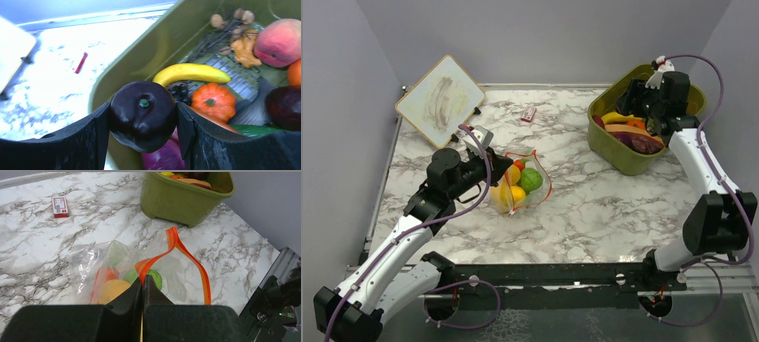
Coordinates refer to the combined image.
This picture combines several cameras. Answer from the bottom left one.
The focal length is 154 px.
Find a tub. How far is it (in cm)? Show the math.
Pixel: (184, 200)
Edge pixels: (140, 200), (223, 200)
Span in pixels = 223 - 140 = 83 px
True span ≈ 25.2 cm
Distance from the camera = focal length × true span / span in pixels = 154 × 25.2 / 83 = 46.8 cm
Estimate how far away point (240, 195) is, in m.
0.677
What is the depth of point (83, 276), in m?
0.376
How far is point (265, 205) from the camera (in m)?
0.631
